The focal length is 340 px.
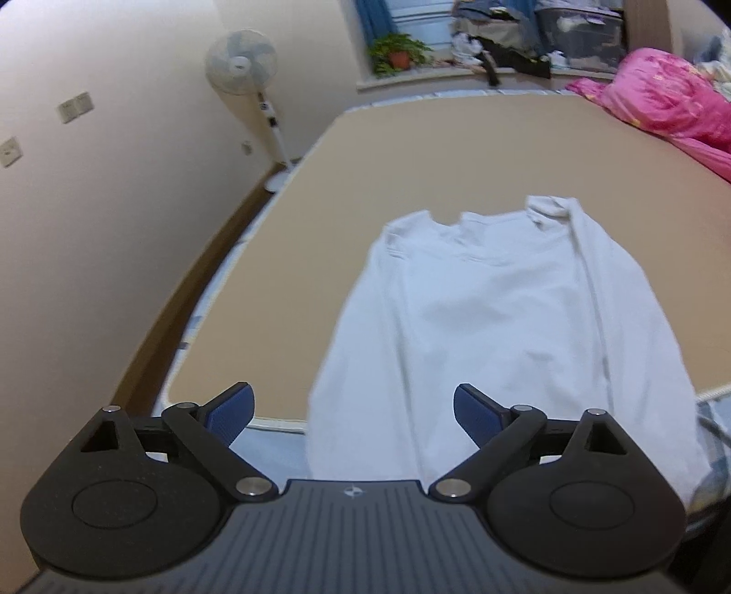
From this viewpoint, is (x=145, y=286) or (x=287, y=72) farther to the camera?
(x=287, y=72)

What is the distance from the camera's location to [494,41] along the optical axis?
1.534 metres

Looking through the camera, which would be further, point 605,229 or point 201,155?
point 201,155

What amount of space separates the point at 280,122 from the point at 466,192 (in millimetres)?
1849

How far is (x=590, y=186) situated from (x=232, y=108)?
2.038m

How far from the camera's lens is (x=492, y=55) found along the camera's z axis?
1549mm

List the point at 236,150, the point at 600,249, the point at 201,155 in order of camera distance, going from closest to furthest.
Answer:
1. the point at 600,249
2. the point at 201,155
3. the point at 236,150

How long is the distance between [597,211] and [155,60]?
1.964 meters

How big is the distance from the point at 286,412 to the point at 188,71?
1.973 m

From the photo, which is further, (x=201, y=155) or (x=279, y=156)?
(x=279, y=156)

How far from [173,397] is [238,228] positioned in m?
1.637

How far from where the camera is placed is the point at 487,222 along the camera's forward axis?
1.722 feet

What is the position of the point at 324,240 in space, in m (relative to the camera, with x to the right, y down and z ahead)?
(-0.061, -0.122, 0.637)

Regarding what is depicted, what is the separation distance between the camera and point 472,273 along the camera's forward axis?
1.459ft

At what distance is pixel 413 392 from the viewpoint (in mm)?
348

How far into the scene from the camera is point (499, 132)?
2.862 feet

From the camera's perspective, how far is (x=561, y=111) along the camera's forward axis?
3.192ft

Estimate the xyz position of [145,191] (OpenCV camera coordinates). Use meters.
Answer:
(-0.973, -0.521, 1.288)

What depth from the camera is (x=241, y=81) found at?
1599 mm

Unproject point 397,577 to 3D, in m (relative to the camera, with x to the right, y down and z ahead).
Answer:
(0.006, 0.040, 0.038)

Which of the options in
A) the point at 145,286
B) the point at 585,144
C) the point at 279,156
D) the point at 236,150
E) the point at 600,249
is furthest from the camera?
the point at 279,156

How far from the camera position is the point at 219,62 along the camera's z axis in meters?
1.474

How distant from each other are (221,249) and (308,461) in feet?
5.505
